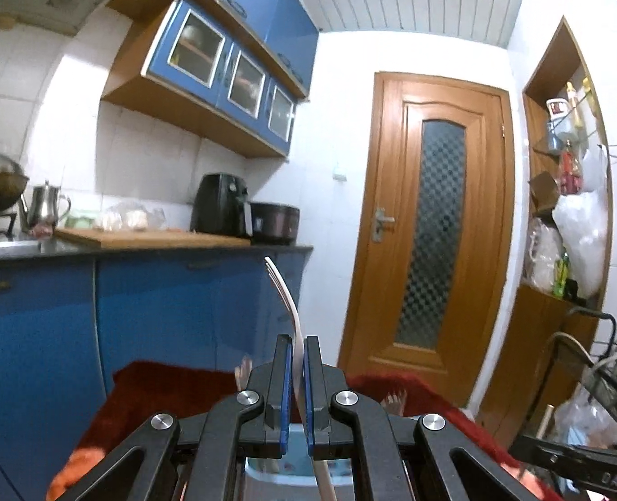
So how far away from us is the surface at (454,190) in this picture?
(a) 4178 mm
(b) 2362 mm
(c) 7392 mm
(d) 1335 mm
(d)

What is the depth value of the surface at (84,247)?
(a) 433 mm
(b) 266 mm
(a)

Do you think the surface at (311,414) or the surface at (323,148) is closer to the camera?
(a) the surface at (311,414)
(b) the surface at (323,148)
(a)

